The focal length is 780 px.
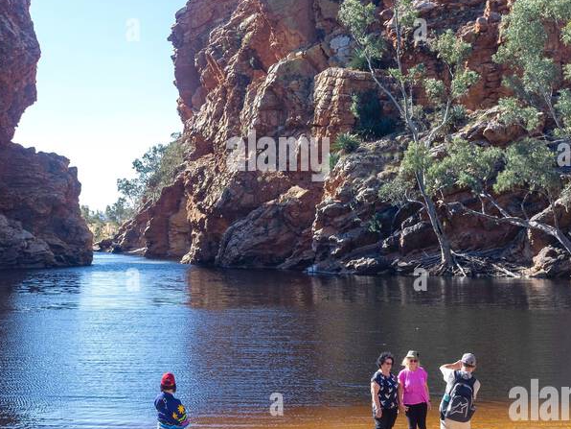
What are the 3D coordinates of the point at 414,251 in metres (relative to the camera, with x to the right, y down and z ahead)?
(10.82, 3.12, 65.62)

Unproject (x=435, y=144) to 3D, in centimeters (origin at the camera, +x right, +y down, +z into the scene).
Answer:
(1316, -616, 6841)

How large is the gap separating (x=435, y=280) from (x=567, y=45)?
22445 millimetres

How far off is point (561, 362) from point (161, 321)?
64.0 ft

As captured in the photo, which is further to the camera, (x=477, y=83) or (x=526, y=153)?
(x=477, y=83)

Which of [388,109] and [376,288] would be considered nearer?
[376,288]

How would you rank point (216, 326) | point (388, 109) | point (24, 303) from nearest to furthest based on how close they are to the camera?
1. point (216, 326)
2. point (24, 303)
3. point (388, 109)

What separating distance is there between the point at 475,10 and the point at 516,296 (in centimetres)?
3655

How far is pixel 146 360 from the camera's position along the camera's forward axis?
25108mm

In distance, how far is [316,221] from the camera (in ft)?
237

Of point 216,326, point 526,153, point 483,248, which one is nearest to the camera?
point 216,326

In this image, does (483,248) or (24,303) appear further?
(483,248)

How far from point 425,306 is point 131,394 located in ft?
70.7

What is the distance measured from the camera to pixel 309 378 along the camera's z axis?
69.5 feet

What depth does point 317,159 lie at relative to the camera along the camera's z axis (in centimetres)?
7857

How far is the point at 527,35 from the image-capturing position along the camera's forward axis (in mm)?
52985

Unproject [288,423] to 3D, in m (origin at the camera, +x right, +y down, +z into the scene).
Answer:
(0.07, 4.34, 16.29)

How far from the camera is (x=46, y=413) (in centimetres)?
1770

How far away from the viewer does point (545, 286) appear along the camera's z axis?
48.8 m

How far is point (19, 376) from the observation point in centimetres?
2234

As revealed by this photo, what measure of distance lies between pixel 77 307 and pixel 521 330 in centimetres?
2496

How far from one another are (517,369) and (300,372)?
6013mm

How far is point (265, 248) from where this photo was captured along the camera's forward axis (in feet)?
260
